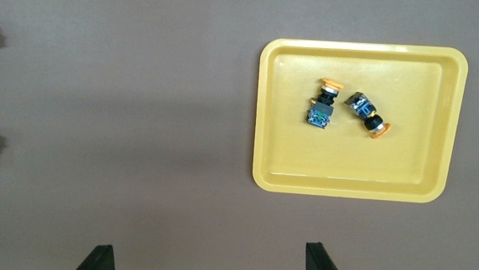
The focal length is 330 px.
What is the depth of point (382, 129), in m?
0.540
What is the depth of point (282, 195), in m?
0.609
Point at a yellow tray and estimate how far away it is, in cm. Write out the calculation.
Position in the image: (413, 84)
Edge pixels: (256, 112), (455, 126)
Span in the image = √((455 − 256)² + (126 − 112)²) = 199 px
Actual span ≈ 33.3 cm
Depth = focal length × actual span / span in the image = 330 × 33.3 / 199 = 55.2 cm
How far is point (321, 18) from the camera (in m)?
0.539
